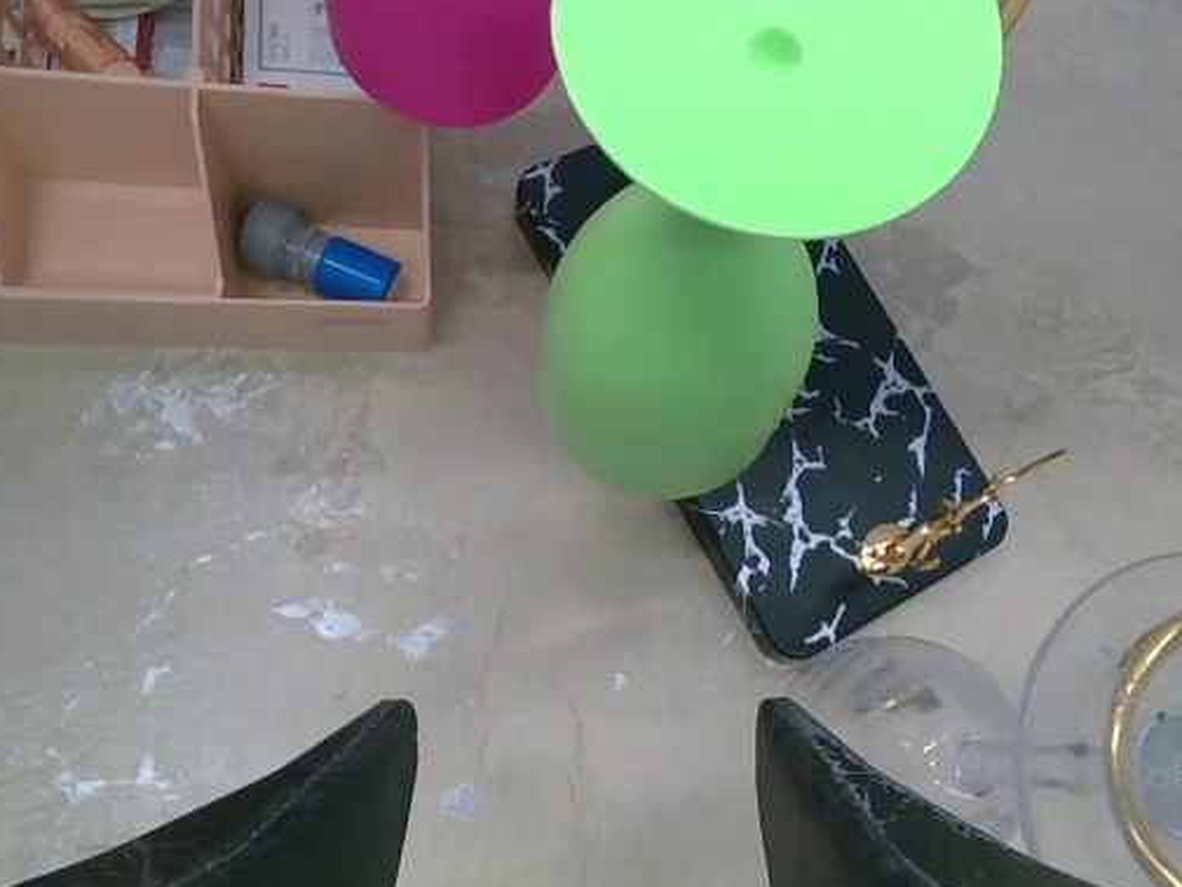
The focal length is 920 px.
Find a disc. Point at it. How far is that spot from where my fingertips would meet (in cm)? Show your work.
Where the fingertips would meet: pixel (585, 720), depth ≈ 14.8 cm
Disc: pixel (772, 113), depth ≈ 14.7 cm
Forward = object depth - fingertip depth = 14.7 - 14.8 = -0.1 cm
Right of the fingertips ≈ 3.0 cm
Down from the fingertips ≈ -9.8 cm
Straight-line distance = sqrt(forward^2 + right^2 + down^2) = sqrt((-0.1)^2 + 3.0^2 + (-9.8)^2) = 10.2 cm
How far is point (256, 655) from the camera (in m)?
0.376
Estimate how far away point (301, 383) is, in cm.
40.4
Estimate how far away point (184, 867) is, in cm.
8.0
